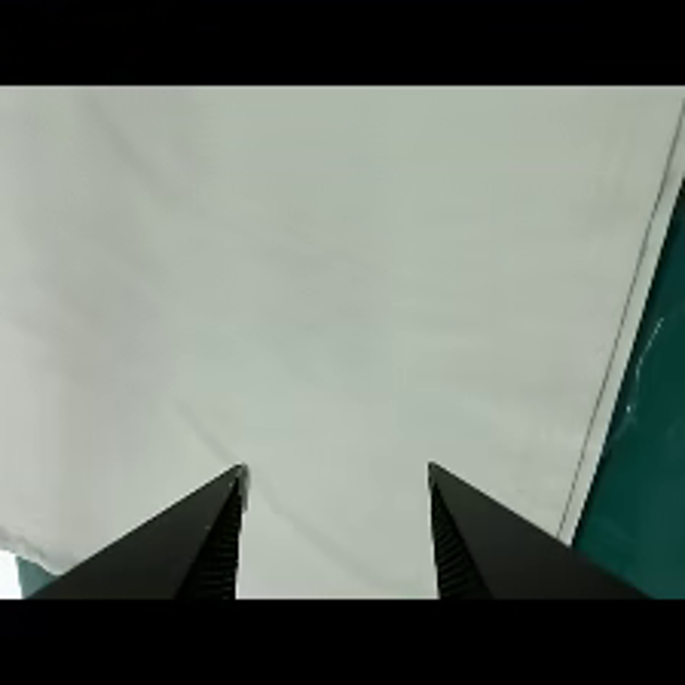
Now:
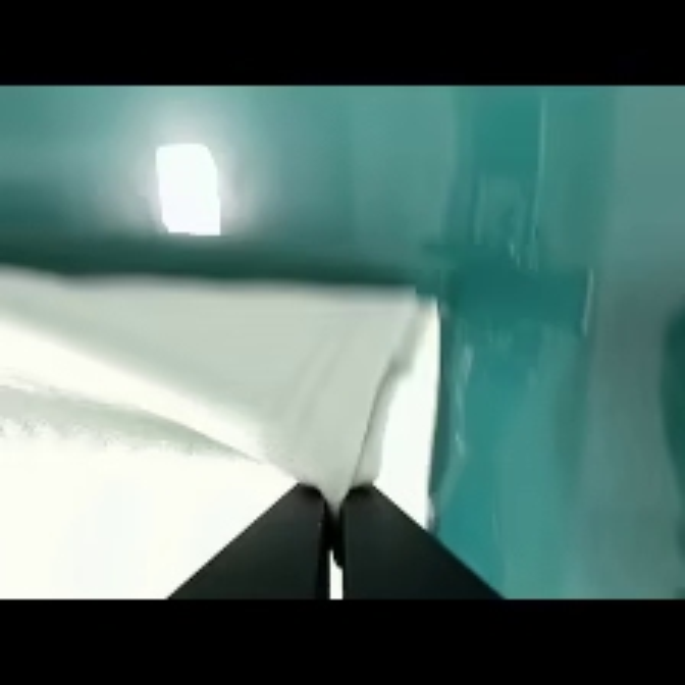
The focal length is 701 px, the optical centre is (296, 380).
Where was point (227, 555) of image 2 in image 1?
on the gripper
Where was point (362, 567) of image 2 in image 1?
on the gripper
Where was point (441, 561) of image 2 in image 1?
on the gripper
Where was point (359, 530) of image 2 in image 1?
on the gripper
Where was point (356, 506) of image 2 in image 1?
on the gripper
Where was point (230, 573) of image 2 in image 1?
on the gripper
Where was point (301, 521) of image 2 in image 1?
on the gripper
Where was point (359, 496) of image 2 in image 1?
on the gripper
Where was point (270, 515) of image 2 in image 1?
on the gripper
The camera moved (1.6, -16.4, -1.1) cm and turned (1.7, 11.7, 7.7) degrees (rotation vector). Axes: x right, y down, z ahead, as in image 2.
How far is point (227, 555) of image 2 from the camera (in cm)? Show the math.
Match in image 1: it moves with the camera, so can't triangulate
Estimated depth: about 11.8 cm
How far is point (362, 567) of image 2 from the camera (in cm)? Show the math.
Match in image 1: it moves with the camera, so can't triangulate
Estimated depth: about 11.5 cm
